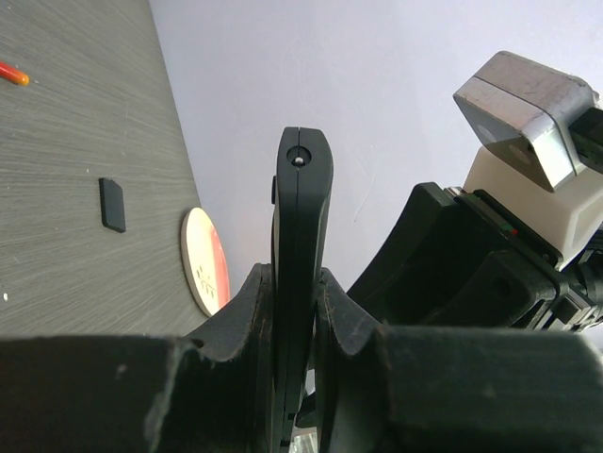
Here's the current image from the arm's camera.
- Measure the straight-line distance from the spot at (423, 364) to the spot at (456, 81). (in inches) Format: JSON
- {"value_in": 34.3}
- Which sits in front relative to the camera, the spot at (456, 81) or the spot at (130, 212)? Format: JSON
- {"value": "spot at (130, 212)"}
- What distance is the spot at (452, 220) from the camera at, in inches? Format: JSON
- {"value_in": 6.5}
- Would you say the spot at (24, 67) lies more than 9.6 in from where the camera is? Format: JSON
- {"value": true}
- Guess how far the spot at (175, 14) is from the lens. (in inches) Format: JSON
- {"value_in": 30.2}
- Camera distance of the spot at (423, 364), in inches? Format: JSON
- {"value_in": 1.3}
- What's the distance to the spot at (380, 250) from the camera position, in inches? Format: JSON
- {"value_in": 7.3}
